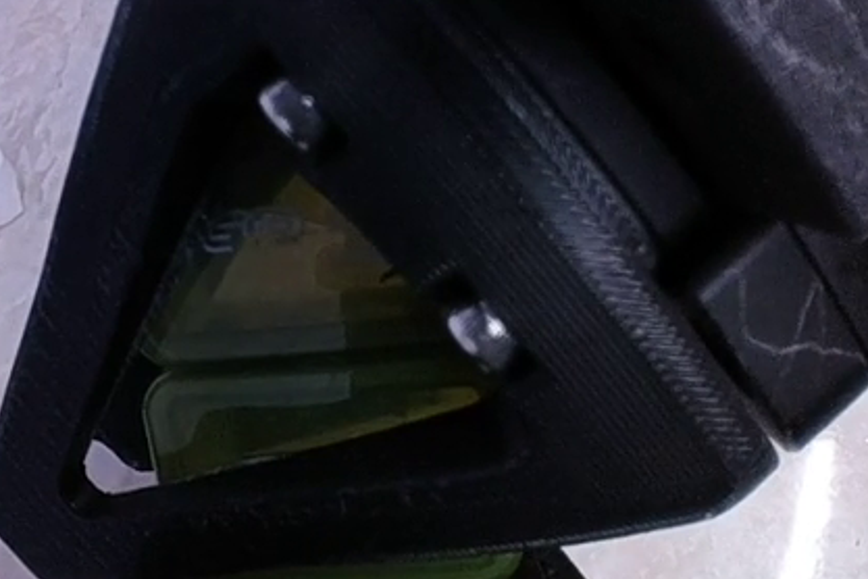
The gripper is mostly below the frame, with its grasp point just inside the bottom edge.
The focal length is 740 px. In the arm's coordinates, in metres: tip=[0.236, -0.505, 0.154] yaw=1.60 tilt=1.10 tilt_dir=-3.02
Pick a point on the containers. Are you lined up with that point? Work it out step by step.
Containers: at (298, 423)
Going straight down, the gripper lands at: (350, 569)
Offset right in the image ≈ 0.000 m
Offset up in the image ≈ 0.011 m
Image right, in the arm's axes = (cos(yaw), sin(yaw)) = (cos(1.60), sin(1.60)) = (-0.029, 1.000)
Image up, in the arm's axes = (-sin(yaw), cos(yaw)) = (-1.000, -0.029)
Move = offset right × image right + offset up × image up = 0.000 × (-0.029, 1.000) + 0.011 × (-1.000, -0.029) = (-0.011, 0.000) m
Goal = tip + move = (0.236, -0.505) + (-0.011, 0.000) = (0.225, -0.505) m
Length of the move = √((-0.011)² + 0.000²) = 0.011 m
Lined up (within 0.02 m)? 0.011 < 0.02, so yes
